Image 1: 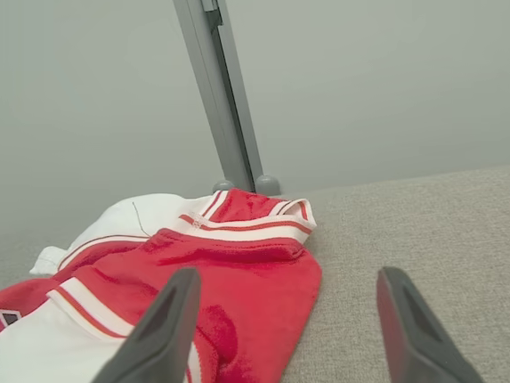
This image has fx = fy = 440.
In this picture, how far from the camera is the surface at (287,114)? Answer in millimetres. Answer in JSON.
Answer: {"value_mm": 671}
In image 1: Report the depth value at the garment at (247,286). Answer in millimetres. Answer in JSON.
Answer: {"value_mm": 234}
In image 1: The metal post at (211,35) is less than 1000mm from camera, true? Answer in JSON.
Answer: {"value": true}
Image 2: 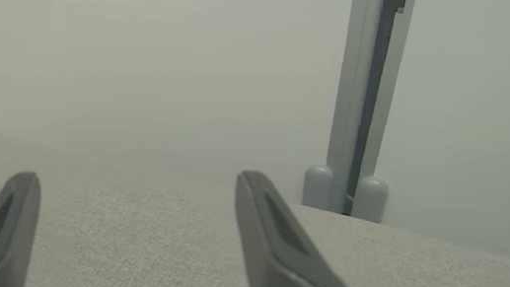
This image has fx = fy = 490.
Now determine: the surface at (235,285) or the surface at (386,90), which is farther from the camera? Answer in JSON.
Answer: {"value": "surface at (386,90)"}
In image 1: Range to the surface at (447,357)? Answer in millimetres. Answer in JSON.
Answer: {"value_mm": 76}
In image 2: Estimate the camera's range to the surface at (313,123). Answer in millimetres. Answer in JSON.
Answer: {"value_mm": 736}
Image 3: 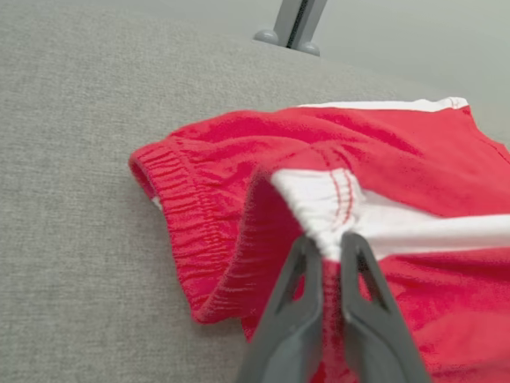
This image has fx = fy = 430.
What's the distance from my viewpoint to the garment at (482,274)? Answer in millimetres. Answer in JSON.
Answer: {"value_mm": 131}
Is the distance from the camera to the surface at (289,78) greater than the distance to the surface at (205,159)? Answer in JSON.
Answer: {"value": true}
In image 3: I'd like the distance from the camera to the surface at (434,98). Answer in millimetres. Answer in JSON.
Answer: {"value_mm": 407}
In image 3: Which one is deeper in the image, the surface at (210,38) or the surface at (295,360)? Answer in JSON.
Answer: {"value": "surface at (210,38)"}
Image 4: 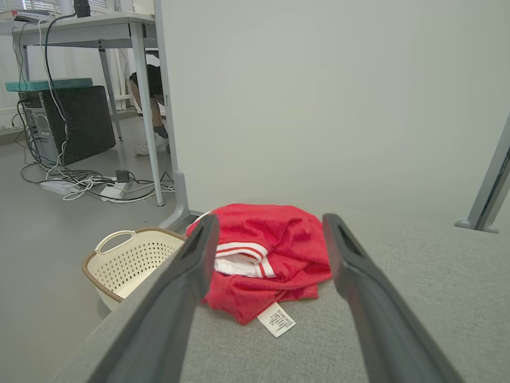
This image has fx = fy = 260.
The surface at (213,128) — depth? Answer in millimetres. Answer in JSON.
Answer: {"value_mm": 899}
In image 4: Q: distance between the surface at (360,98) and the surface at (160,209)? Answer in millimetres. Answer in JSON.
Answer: {"value_mm": 1012}
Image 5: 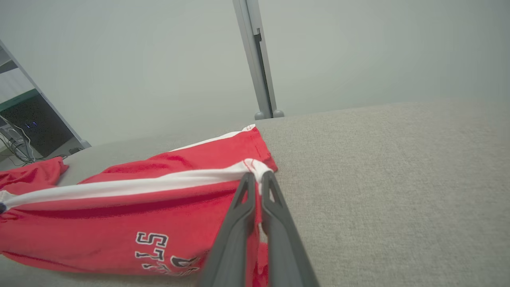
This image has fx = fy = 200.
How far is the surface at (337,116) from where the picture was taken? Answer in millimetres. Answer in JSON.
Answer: {"value_mm": 365}
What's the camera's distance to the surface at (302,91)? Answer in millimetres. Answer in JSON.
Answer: {"value_mm": 666}
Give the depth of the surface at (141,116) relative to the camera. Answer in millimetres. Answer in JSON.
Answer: {"value_mm": 858}
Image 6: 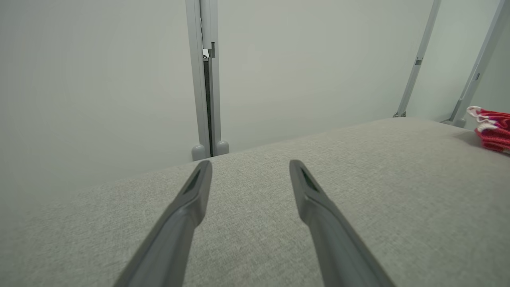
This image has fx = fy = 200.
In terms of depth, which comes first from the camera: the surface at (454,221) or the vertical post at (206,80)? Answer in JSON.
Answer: {"value": "surface at (454,221)"}
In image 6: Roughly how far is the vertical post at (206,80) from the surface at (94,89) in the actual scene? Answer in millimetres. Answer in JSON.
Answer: {"value_mm": 248}
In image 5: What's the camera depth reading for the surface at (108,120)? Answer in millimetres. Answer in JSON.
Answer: {"value_mm": 903}
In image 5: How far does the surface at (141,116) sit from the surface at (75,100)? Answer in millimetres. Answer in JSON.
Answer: {"value_mm": 317}
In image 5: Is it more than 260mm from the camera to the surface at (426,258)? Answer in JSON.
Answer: {"value": false}
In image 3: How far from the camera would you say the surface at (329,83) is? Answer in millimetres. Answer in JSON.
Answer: {"value_mm": 358}
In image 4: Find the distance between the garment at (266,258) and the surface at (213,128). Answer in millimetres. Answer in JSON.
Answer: {"value_mm": 690}
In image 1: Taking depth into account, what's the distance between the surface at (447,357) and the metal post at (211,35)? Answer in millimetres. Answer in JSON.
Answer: {"value_mm": 627}
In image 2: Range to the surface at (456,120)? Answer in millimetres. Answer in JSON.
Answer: {"value_mm": 676}
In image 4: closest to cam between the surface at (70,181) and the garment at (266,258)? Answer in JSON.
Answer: {"value": "garment at (266,258)"}
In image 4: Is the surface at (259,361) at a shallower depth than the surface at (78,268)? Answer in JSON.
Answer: {"value": true}
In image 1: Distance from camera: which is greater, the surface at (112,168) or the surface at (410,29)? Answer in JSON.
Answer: {"value": "surface at (112,168)"}
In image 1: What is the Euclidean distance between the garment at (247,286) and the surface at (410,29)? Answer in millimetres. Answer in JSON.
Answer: {"value_mm": 493}
